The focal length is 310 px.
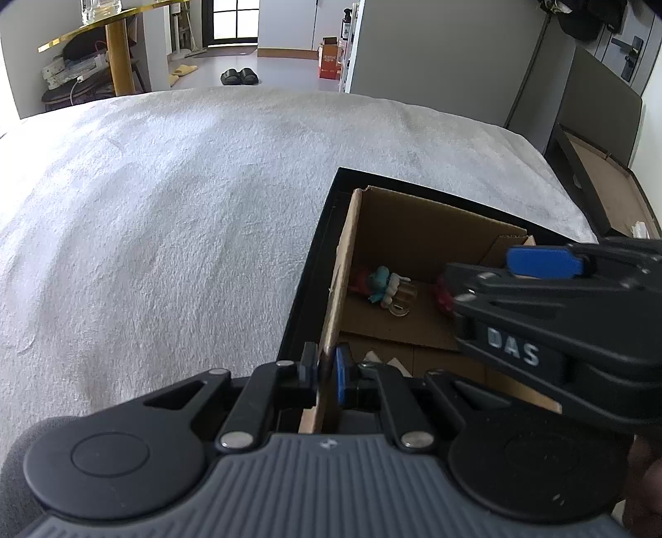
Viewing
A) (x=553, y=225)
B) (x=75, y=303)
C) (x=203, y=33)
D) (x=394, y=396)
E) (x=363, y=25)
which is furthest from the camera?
(x=203, y=33)

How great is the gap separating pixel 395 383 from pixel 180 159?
0.421 m

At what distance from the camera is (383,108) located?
1.791 feet

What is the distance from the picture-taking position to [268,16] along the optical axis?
1.742m

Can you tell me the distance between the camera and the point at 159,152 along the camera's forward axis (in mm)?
392

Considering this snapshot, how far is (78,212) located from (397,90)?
1.472m

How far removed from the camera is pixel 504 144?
0.519 m

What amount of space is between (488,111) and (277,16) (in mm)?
1756

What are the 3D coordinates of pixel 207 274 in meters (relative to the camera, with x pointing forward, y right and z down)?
(0.268, -0.109, -0.003)

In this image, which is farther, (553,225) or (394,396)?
(553,225)

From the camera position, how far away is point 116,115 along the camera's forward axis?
478 millimetres

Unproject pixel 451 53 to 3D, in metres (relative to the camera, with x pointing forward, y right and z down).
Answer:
(1.087, 0.593, -1.062)

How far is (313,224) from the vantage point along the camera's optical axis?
1.058 feet

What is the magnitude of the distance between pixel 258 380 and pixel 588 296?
0.340 ft

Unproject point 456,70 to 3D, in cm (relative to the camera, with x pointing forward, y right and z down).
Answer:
(115.7, 63.6, -100.5)

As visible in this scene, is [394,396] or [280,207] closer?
[394,396]

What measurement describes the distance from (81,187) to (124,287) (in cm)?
23.6

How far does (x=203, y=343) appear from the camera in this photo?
0.230m

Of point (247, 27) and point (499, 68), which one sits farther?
point (247, 27)

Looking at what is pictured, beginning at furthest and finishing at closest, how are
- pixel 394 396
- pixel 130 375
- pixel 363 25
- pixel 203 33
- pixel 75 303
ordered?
1. pixel 203 33
2. pixel 363 25
3. pixel 75 303
4. pixel 130 375
5. pixel 394 396

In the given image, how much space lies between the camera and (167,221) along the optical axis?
0.302 m

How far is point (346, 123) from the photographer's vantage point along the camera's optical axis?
492 mm

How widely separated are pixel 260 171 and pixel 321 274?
0.189 m
